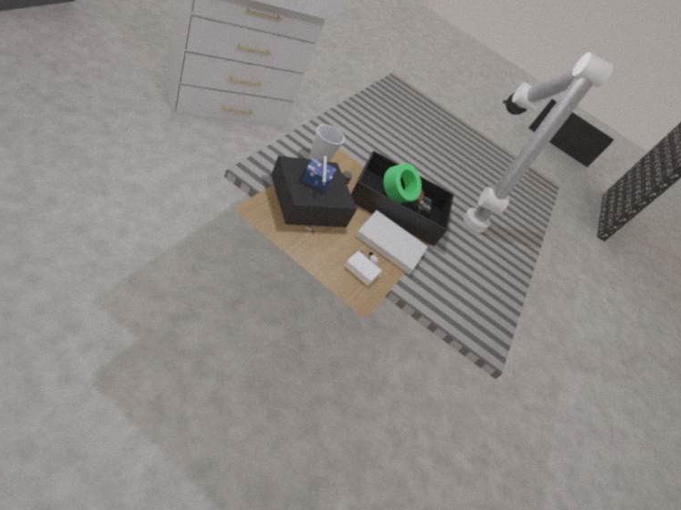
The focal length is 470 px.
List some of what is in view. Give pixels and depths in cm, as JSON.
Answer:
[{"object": "box", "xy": [363, 268], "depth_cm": 121.2}, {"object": "cup", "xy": [325, 145], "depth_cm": 138.0}]

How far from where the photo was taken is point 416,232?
55.47 inches

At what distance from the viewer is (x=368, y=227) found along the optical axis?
1324 millimetres

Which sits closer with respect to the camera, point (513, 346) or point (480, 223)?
point (480, 223)

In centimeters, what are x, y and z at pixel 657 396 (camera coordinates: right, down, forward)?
(159.8, 71.4, 237.1)

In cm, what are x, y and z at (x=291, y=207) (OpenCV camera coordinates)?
(-12.5, -12.2, 119.6)

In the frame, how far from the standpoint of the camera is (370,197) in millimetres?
1376

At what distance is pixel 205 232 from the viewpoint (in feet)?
6.24

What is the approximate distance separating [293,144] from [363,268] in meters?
0.52

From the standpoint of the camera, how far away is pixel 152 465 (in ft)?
4.27

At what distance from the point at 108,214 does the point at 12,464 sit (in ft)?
2.98

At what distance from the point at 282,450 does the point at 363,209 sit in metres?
0.80

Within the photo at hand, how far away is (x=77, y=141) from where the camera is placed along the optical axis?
194.7cm

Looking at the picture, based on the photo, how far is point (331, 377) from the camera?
1.70m

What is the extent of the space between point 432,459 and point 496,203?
0.92 m

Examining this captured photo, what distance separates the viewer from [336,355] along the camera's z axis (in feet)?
5.82

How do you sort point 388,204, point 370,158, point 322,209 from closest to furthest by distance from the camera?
point 322,209 < point 388,204 < point 370,158

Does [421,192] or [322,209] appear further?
[421,192]
